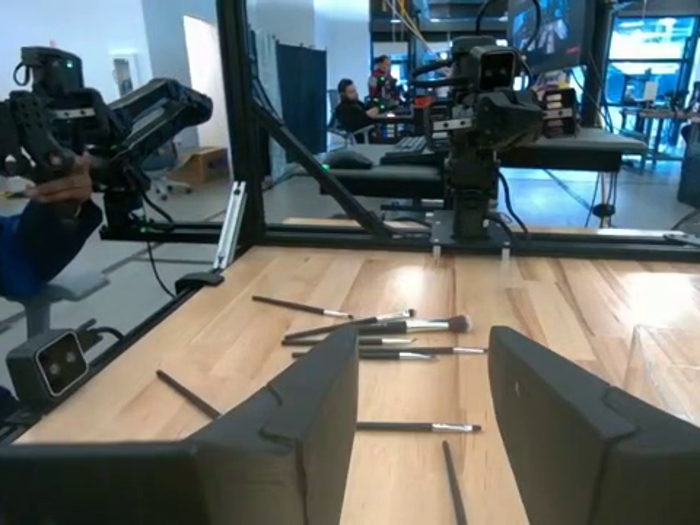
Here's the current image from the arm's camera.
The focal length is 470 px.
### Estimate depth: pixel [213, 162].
approx. 5.024 m

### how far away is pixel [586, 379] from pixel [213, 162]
approx. 5.261 m

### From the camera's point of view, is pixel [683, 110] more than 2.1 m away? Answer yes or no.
yes

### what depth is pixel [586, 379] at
approx. 0.075 m

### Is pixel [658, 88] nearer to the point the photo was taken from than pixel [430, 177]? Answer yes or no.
no

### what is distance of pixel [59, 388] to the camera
approx. 0.411 m

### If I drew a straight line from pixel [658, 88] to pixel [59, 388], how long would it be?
approx. 5.409 m

